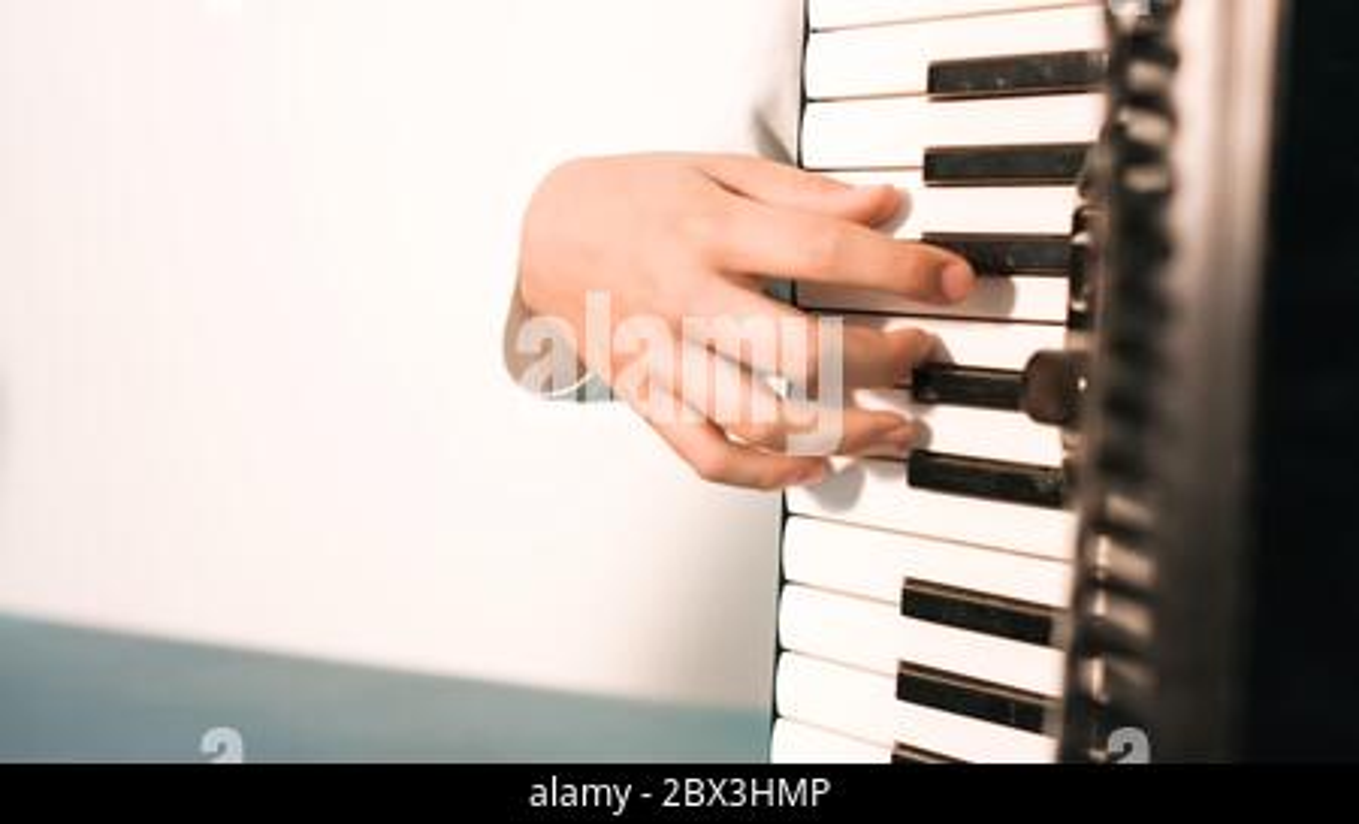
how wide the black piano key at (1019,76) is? Close to 0.012 m.
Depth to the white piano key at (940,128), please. I'd estimate 0.500 m.
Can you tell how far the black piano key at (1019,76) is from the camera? Its depth is about 0.482 m.
